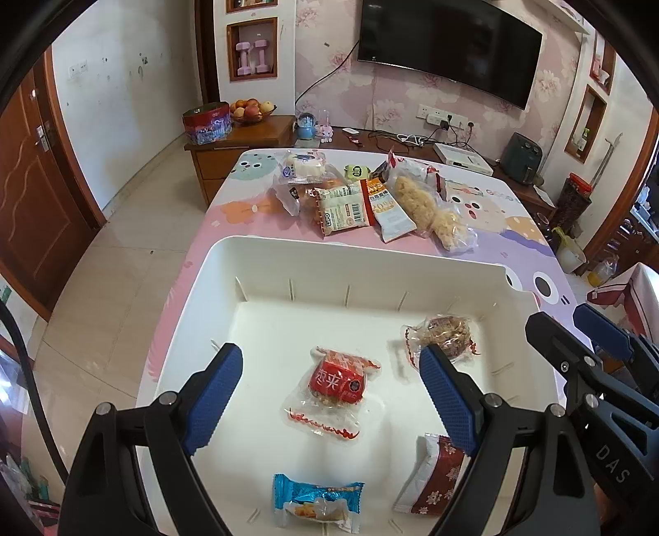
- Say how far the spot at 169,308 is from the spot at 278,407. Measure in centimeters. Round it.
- Around 18 cm.
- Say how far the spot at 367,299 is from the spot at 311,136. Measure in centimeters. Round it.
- Around 125 cm.
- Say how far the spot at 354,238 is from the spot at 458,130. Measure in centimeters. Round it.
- Around 150 cm.
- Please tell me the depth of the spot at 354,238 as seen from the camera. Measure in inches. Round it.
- Around 14 in.
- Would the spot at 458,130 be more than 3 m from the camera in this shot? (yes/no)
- No.
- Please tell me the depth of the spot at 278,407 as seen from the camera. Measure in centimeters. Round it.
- Around 21 cm.
